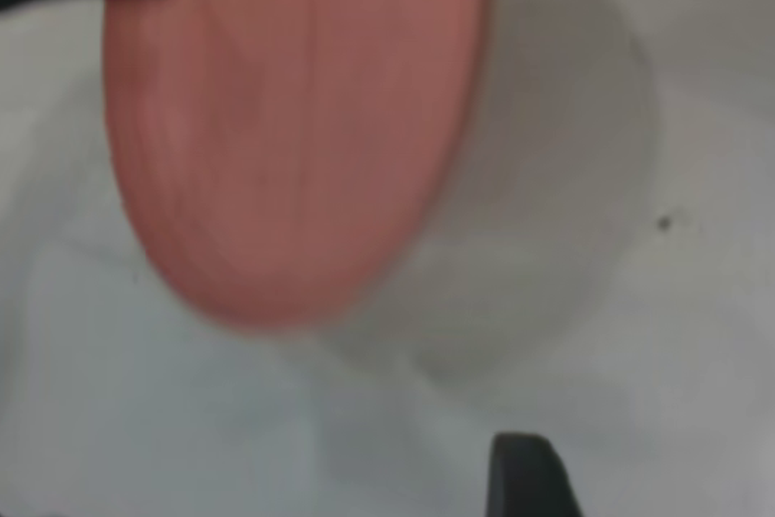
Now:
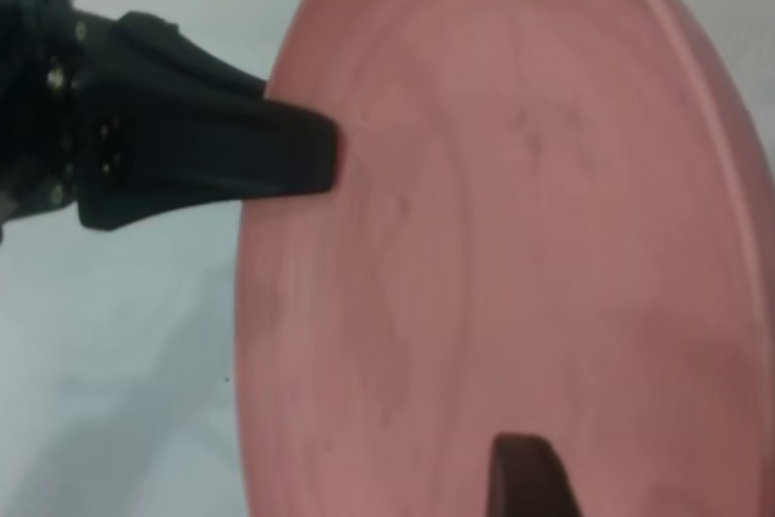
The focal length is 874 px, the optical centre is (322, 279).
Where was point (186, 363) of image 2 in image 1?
[94, 270]
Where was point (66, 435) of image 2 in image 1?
out of view
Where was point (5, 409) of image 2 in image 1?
out of view
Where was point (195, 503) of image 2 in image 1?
[108, 407]
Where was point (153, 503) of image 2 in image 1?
[64, 410]
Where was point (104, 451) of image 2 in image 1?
[11, 362]
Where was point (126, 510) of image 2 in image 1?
[36, 419]
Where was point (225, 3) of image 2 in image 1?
out of view
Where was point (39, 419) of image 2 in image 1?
out of view
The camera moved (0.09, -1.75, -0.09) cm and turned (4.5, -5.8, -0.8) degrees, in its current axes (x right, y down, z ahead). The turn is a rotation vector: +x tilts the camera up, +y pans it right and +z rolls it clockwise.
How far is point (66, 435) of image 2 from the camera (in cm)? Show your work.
Match in image 1: out of view, so can't triangulate
Depth by eye ~ 60.9 cm
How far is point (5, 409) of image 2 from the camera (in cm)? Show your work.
Match in image 1: out of view, so can't triangulate
Depth by eye ~ 67.4 cm
